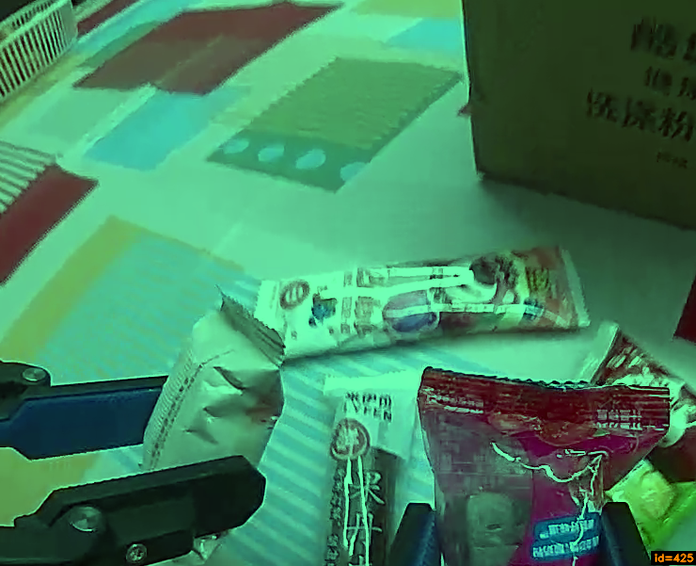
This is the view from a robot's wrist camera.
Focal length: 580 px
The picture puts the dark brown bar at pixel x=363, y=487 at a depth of 16.3 centimetres.
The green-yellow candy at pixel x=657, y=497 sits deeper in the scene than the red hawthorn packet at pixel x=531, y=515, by 3.8 centimetres.
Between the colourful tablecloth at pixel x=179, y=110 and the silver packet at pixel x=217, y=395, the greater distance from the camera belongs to the colourful tablecloth.
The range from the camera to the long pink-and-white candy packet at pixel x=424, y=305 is 20.9 centimetres.
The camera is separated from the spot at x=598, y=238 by 22.5 centimetres.
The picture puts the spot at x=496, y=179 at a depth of 26.3 centimetres.
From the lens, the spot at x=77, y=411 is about 13.5 centimetres away.
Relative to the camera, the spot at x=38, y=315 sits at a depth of 29.3 centimetres.
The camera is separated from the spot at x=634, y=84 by 18.5 centimetres.
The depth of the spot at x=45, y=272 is 31.9 centimetres.
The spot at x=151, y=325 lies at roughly 25.9 centimetres from the camera.
